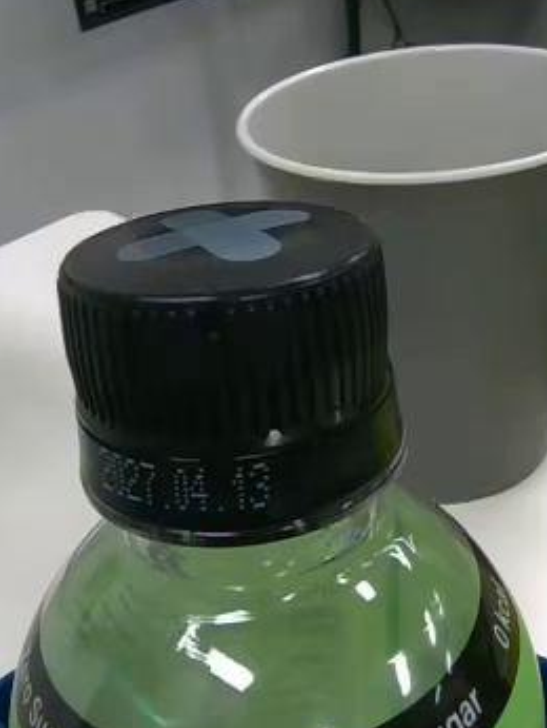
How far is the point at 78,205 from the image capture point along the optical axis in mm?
1933

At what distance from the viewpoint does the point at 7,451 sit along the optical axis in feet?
2.04

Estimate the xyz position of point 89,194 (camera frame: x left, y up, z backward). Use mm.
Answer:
(427, 393, -1943)

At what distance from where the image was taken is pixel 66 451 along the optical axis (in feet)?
2.01

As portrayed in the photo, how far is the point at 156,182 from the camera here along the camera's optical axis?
2.07m

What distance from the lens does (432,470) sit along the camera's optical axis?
49.8 centimetres

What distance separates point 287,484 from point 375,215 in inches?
12.41

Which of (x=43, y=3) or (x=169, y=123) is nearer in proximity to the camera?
(x=43, y=3)

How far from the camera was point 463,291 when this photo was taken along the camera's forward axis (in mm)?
408

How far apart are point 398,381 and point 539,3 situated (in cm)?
303.1

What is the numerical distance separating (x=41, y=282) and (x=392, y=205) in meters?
0.54

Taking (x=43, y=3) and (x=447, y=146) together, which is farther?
(x=43, y=3)

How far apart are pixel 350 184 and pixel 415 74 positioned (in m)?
0.20

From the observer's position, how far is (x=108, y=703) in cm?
9.7

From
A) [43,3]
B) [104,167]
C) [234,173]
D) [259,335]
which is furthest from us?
[234,173]

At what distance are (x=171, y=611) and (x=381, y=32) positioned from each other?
2556 mm

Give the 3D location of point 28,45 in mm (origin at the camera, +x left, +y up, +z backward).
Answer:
(503, 656, -1721)

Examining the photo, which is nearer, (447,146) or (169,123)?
(447,146)

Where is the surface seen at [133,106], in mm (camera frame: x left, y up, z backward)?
(325, 599, -1946)

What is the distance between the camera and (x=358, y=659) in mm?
95

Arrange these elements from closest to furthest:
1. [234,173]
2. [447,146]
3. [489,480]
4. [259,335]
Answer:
1. [259,335]
2. [489,480]
3. [447,146]
4. [234,173]

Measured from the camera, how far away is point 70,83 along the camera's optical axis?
181.4 centimetres
